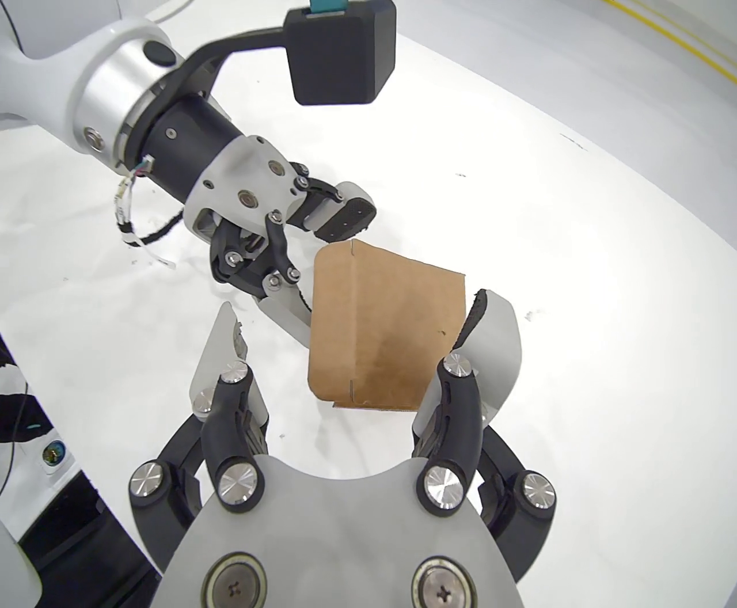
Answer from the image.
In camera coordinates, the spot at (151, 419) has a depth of 233 millimeters.
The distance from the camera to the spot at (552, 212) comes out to 278 millimeters.
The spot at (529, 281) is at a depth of 257 millimeters.
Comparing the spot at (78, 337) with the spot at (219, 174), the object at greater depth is the spot at (78, 337).
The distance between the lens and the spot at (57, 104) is 117 millimeters.
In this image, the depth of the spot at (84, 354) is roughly 251 millimeters.
